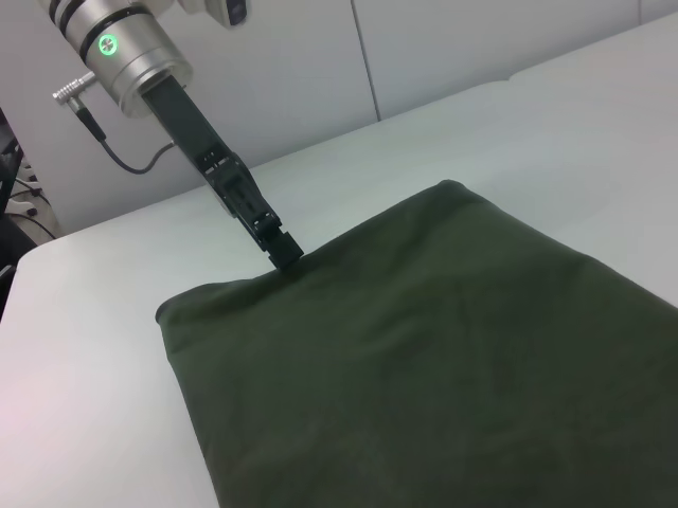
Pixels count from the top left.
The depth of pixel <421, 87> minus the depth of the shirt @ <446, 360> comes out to 19in.
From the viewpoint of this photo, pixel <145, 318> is 19in away.
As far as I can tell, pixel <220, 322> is 17in from the camera.
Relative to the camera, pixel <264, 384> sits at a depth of 14in.
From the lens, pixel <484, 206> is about 18in away.
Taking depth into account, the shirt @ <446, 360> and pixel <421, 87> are 21in apart.
